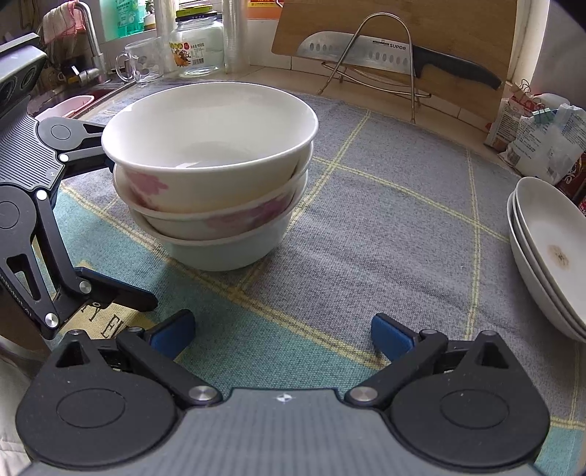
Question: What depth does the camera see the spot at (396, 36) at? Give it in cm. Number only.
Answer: 25.9

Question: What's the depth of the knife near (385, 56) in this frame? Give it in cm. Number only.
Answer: 28.2

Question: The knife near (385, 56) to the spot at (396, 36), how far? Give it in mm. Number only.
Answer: 39

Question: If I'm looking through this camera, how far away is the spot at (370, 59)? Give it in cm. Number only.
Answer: 29.5

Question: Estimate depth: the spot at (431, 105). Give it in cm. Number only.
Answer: 37.4

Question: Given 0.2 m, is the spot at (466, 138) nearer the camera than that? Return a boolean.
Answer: false

